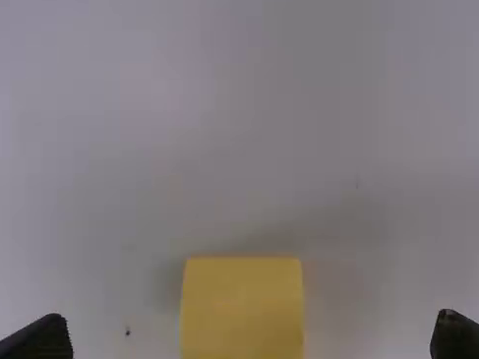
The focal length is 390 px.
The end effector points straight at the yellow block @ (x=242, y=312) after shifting 0.2 cm to the left and 0.8 cm up.
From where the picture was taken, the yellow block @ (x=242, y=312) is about 9.1 cm away.
